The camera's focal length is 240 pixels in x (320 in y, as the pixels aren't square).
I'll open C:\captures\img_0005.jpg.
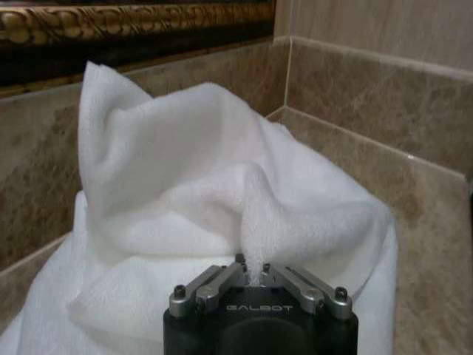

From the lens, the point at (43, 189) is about 8.7 inches away.
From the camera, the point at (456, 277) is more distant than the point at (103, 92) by 2.7 inches.
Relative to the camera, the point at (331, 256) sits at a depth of 7.3 inches.
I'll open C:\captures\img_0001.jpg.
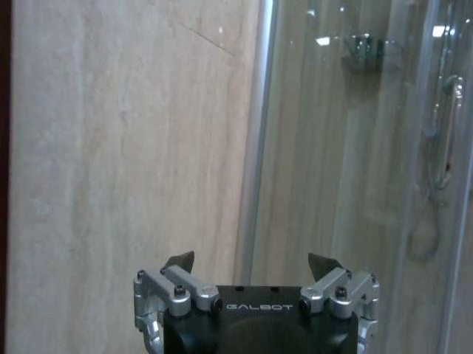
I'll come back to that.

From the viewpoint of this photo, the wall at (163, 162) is 19.1 inches away.
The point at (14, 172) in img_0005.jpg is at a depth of 7.9 inches.
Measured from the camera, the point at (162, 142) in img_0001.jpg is 18.9 inches away.
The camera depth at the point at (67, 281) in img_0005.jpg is 7.0 inches.
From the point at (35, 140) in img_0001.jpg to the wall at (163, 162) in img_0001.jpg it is 7.9 inches.
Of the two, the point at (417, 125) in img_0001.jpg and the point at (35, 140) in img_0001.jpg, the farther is the point at (417, 125) in img_0001.jpg.
